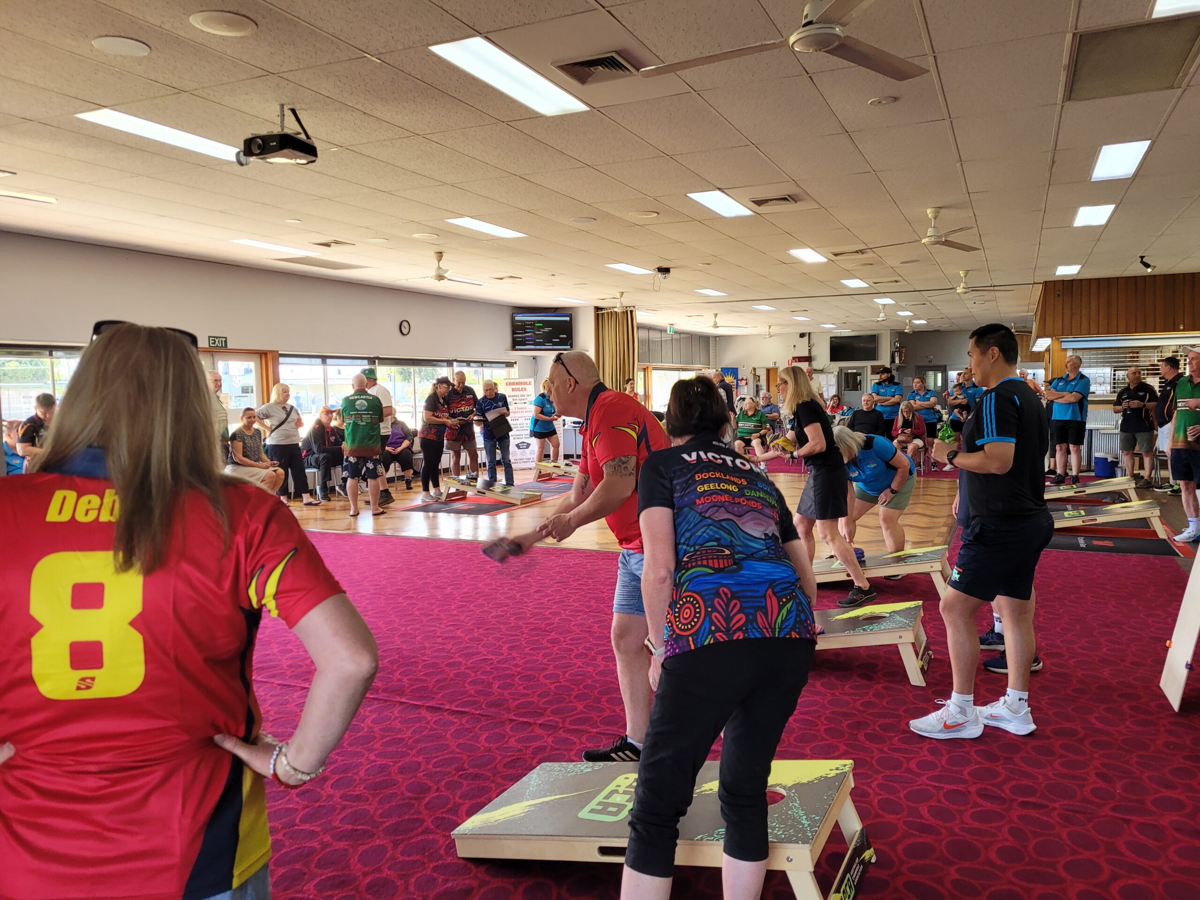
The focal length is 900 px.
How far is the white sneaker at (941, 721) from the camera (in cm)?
391.9
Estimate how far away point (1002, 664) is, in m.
4.73
